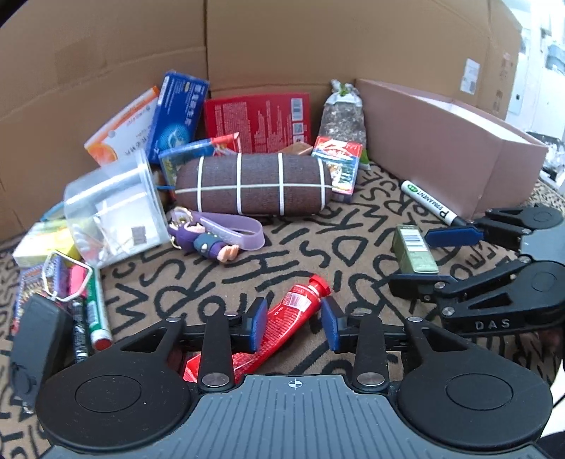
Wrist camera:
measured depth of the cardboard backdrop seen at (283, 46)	29.0 cm
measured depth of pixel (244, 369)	12.8 cm
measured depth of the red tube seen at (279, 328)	14.6 cm
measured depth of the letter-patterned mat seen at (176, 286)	20.0 cm
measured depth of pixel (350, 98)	34.0 cm
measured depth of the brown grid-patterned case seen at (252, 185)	24.2 cm
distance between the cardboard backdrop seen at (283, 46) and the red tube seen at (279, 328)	34.7 cm
